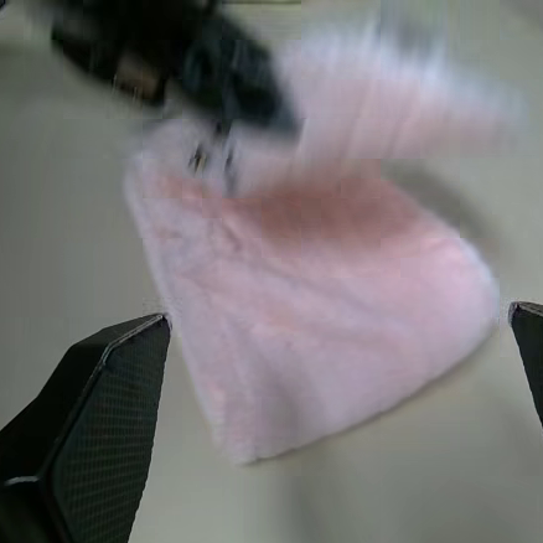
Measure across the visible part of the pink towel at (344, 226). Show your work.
Real size: about 13.6 cm
Opposite edges: (280, 61), (409, 394)
Size in pixels = sqrt((409 - 280)^2 + (394 - 61)^2) = 357 px
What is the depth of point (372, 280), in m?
0.230
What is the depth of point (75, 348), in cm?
7.5
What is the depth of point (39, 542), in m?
0.057
